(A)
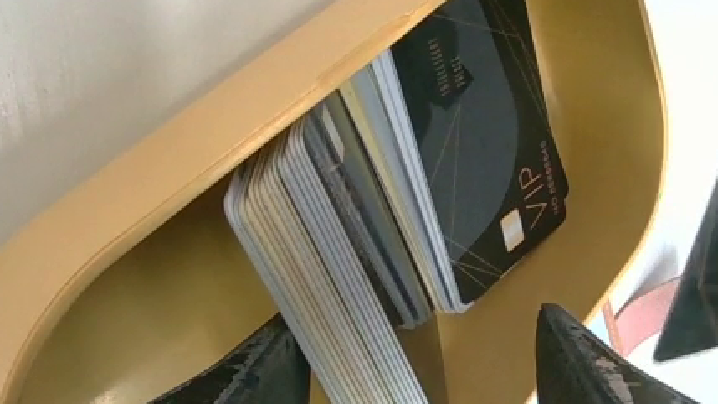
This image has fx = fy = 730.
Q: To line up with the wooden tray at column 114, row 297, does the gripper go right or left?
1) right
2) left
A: 2)
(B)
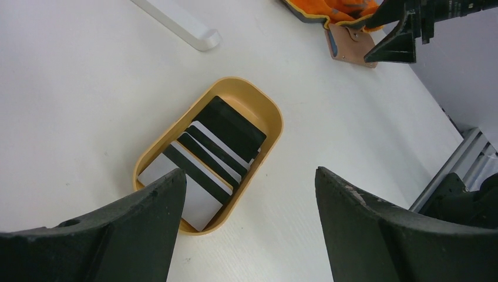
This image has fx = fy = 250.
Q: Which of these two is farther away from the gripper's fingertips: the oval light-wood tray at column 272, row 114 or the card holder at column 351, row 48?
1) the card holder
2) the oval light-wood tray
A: 1)
